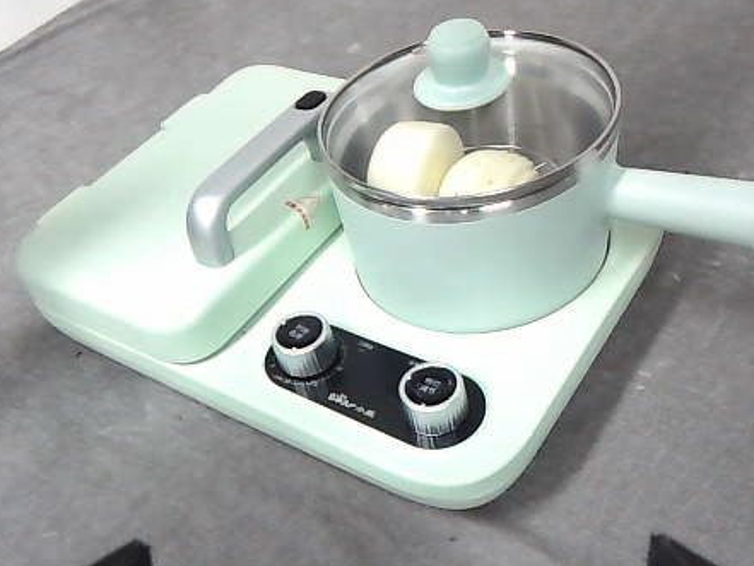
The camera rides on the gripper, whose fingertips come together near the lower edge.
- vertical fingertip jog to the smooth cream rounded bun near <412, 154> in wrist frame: up: 34 mm
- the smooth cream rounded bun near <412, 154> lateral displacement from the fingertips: right: 8 mm
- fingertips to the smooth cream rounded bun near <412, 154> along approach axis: 337 mm
